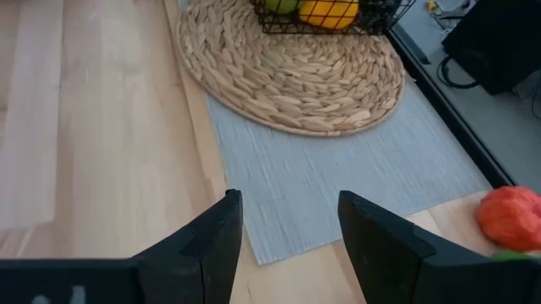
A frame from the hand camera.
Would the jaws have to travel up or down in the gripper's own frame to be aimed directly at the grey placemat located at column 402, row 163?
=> down
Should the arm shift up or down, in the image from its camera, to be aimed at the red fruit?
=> down
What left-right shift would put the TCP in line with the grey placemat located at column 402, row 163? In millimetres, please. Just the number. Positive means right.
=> +171
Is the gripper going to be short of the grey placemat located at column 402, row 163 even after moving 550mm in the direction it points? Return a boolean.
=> False
